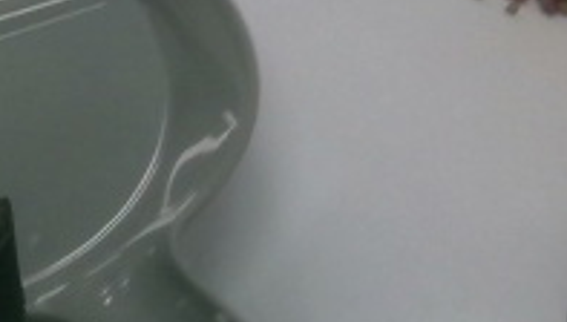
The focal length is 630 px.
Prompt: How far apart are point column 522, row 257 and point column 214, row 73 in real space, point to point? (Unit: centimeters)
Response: ~11.4 cm.

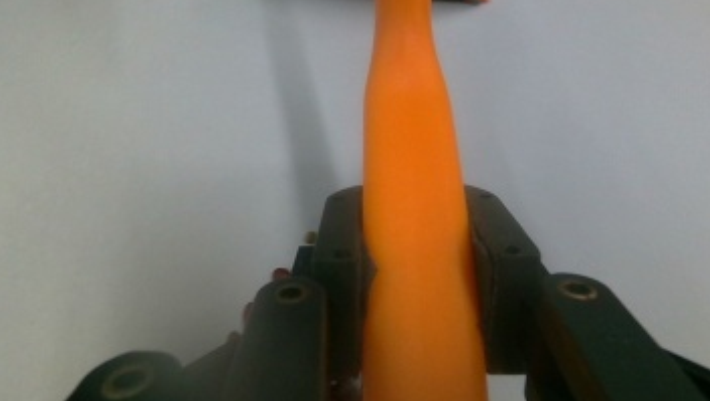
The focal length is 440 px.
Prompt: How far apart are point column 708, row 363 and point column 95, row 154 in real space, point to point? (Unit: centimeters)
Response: ~26.0 cm.

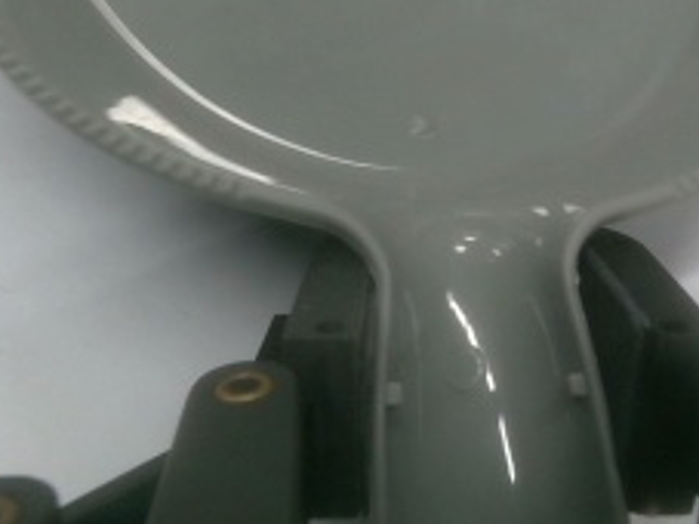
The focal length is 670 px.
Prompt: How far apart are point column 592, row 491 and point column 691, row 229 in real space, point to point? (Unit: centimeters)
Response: ~7.7 cm.

